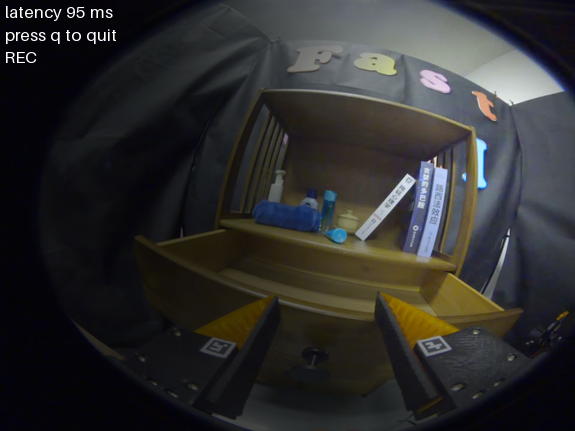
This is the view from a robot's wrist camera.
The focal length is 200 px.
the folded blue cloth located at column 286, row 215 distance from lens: 473 mm.
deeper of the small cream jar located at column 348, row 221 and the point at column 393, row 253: The small cream jar located at column 348, row 221.
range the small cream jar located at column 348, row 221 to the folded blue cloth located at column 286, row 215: 216 mm.
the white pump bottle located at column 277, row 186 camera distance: 651 mm.
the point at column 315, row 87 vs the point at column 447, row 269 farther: The point at column 315, row 87.
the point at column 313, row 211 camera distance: 505 mm.
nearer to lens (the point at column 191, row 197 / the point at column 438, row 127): The point at column 438, row 127.
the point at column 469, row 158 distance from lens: 292 mm.
